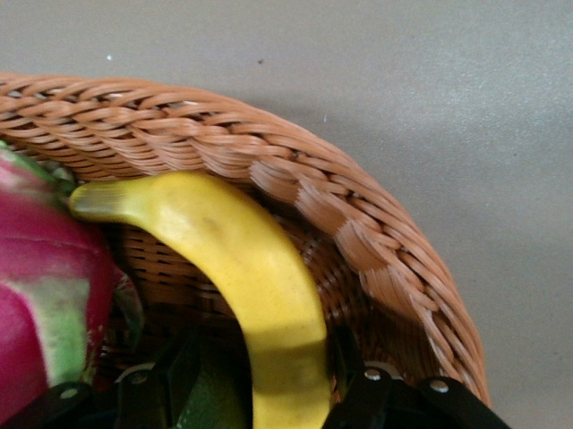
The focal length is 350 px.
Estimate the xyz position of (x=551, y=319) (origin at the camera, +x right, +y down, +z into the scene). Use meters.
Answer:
(0.129, 0.051, 0.169)

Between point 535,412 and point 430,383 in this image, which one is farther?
point 535,412

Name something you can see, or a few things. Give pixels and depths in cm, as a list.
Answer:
- basket (295, 178): 11.3 cm
- magenta dragon fruit (46, 296): 11.5 cm
- dark green fruit (210, 402): 13.9 cm
- yellow banana (260, 268): 13.1 cm

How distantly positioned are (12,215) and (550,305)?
0.763 ft

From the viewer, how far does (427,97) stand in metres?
0.16

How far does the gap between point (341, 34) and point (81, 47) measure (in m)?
0.14

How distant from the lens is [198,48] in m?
0.18

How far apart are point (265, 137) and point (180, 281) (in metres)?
0.10

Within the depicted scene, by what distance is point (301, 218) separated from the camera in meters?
0.15

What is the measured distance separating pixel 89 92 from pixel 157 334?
0.13 metres

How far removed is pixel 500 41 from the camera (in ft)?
0.50

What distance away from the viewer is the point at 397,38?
0.16 m

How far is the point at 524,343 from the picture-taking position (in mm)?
173

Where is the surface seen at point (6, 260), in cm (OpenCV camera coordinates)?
(-9.1, 1.4, 11.1)

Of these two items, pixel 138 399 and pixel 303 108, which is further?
pixel 303 108

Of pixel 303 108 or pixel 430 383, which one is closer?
pixel 430 383

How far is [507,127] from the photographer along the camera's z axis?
158 millimetres

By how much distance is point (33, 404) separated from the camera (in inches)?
3.91
